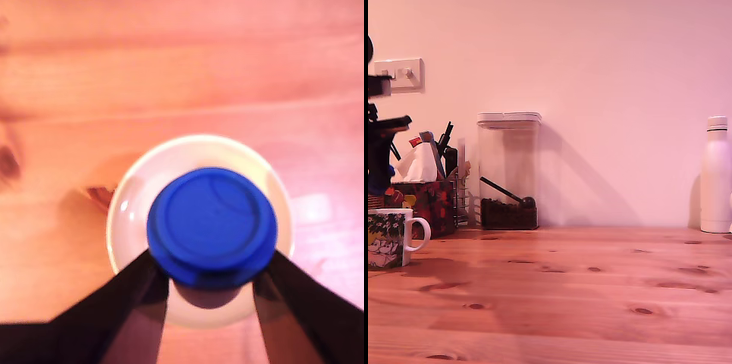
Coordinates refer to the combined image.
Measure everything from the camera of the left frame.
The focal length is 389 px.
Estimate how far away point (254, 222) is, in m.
0.093
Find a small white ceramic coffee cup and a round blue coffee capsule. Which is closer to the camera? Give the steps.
Small white ceramic coffee cup: at (122, 210), depth: about 17.5 cm
Round blue coffee capsule: at (213, 225), depth: about 9.2 cm
Depths: 9.2 < 17.5
Closer: round blue coffee capsule
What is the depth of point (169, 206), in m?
0.095
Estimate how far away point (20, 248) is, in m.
0.240
